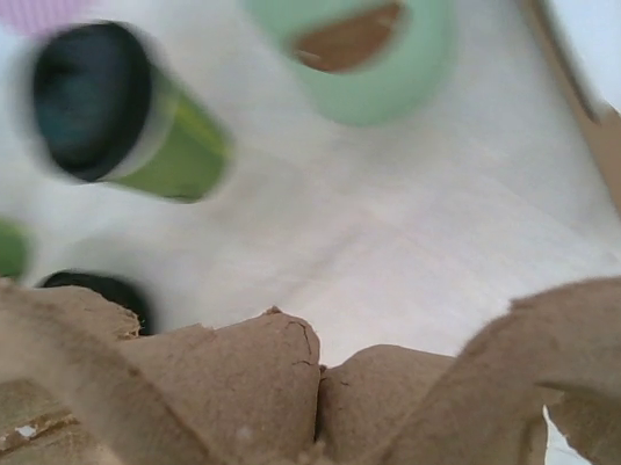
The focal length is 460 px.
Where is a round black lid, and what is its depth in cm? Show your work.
Location: (92, 84)
Edges: (81, 25), (106, 173)
Size in pixels = √((106 − 81)² + (173 − 25)²) = 150 px
Real size ≈ 7.8 cm
Distance from the camera = focal length × real size / size in pixels = 460 × 7.8 / 150 = 23.9 cm
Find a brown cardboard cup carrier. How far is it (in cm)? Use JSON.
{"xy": [204, 414], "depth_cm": 6.5}
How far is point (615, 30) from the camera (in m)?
0.216
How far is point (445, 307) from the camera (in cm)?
26.9
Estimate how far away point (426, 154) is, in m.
0.284
